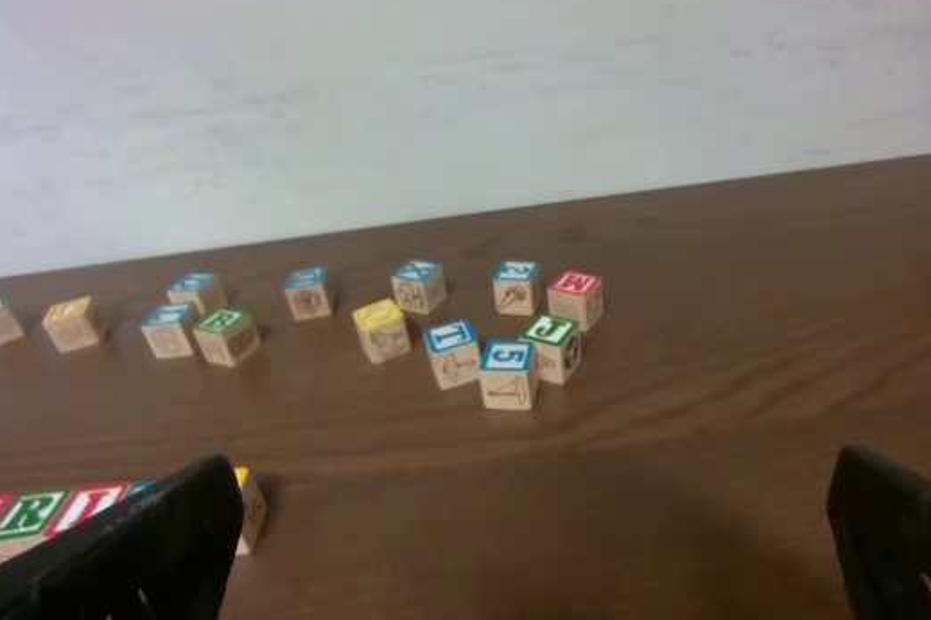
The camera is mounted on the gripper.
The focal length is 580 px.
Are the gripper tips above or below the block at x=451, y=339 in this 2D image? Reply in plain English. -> The gripper tips appear below the block at x=451, y=339 in the 2D image.
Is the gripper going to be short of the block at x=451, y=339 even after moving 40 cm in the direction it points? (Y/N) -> N
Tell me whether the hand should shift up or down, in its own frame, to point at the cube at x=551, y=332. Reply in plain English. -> To aim directly at the cube at x=551, y=332, the end effector must shift, in its own frame, down.
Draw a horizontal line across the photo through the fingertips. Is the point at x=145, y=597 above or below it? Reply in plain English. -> In the photo, the point at x=145, y=597 is below the fingertips.
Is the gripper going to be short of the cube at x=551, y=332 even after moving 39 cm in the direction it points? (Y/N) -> N
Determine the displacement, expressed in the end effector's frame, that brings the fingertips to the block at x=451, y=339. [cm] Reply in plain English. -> It's 4.8 cm left, 10.9 cm down and 25.4 cm forward.
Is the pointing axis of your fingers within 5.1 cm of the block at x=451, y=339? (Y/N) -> N
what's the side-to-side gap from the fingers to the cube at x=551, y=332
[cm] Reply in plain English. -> Just about 1.6 cm right.
